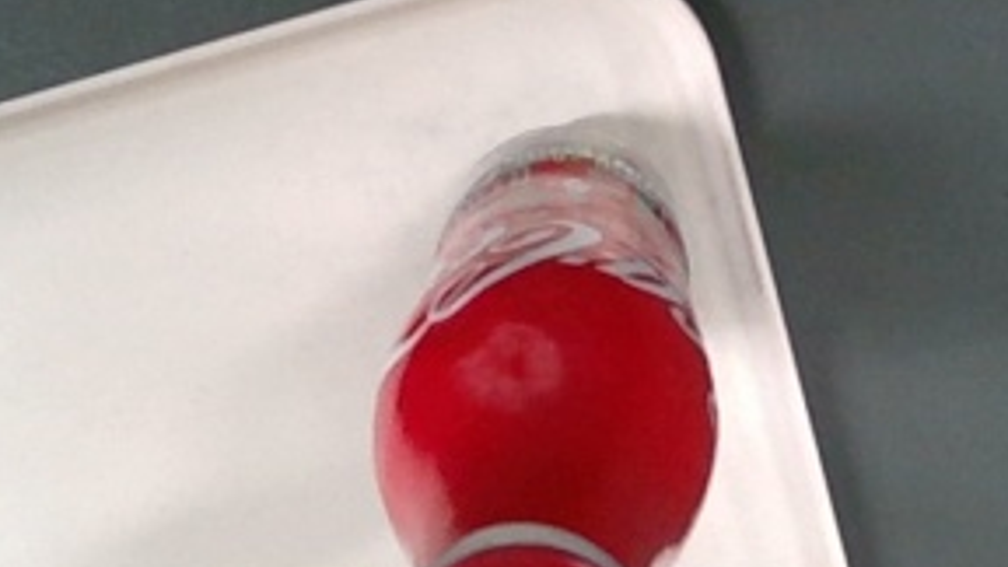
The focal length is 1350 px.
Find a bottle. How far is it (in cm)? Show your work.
Pixel: (547, 393)
Opposite edges: (386, 500), (701, 500)
Size in the image = 701 - 386 = 315 px
True size ≈ 4.2 cm
Depth = focal length · true size / size in the image = 1350 · 4.2 / 315 = 18.0 cm
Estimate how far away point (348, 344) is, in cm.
31.9
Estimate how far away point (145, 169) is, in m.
0.31
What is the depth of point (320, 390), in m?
0.32
